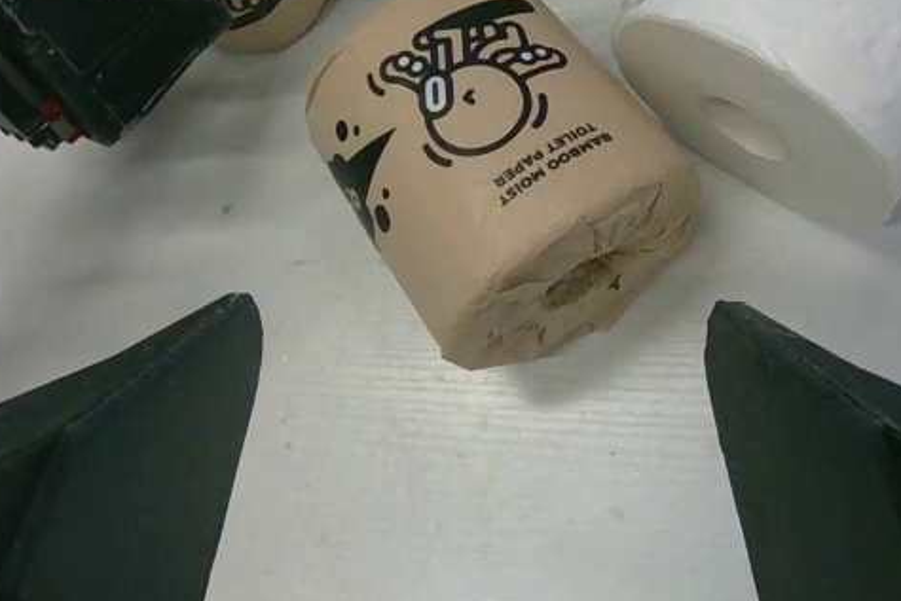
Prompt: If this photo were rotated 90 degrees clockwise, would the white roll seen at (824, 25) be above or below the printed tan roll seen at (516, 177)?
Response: Below

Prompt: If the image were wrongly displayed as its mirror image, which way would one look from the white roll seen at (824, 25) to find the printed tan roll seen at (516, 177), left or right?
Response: Right

